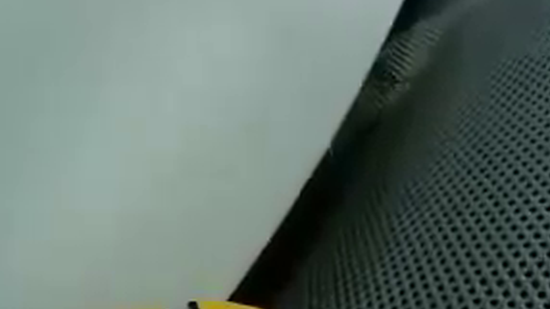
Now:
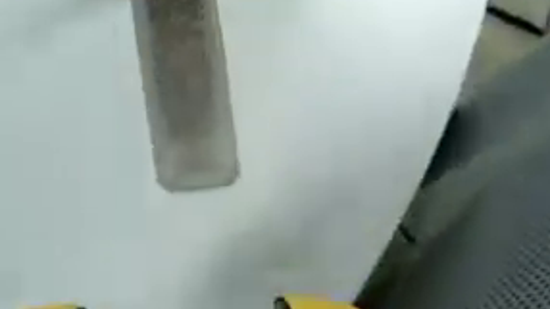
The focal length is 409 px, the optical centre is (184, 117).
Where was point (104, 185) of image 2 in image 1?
[31, 32]
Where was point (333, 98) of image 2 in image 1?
out of view
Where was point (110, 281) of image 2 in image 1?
[39, 137]
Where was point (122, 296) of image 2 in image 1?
[52, 153]
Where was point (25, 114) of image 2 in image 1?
out of view
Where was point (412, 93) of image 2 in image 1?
out of view
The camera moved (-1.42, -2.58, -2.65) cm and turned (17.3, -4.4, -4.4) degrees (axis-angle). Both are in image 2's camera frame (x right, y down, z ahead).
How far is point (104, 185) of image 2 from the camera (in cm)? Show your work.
Same point in image 1: (31, 32)
Lens distortion: too large to triangulate
Depth ≈ 22.1 cm
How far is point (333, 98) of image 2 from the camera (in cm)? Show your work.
Same point in image 1: out of view, so can't triangulate
Depth ≈ 26.3 cm
